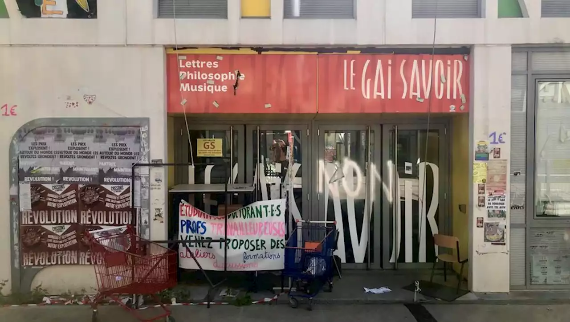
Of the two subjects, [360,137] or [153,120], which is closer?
[153,120]

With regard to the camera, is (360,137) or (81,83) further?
(360,137)

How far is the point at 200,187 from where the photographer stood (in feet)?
21.5

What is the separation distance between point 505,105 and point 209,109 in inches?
164

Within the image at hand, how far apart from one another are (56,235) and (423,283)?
17.6 feet

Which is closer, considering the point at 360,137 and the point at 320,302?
the point at 320,302

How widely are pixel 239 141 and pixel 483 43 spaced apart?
3.93 m

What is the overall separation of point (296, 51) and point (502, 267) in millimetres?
4209

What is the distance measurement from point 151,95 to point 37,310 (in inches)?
126

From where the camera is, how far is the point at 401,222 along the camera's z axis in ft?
23.9

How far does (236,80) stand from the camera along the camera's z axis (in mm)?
6211

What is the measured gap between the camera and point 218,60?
620cm

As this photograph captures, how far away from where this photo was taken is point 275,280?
661cm

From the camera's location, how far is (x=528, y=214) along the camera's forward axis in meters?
6.19

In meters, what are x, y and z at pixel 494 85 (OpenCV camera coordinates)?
(2.92, -1.05, 6.06)

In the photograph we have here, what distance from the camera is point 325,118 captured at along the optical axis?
700 cm

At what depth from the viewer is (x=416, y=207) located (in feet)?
23.9

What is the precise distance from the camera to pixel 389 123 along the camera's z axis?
7.18 meters

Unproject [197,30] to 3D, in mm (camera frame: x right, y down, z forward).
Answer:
(-1225, -1833, 6070)

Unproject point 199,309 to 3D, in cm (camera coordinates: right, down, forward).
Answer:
(-113, 196, 570)

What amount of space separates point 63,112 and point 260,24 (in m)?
2.99
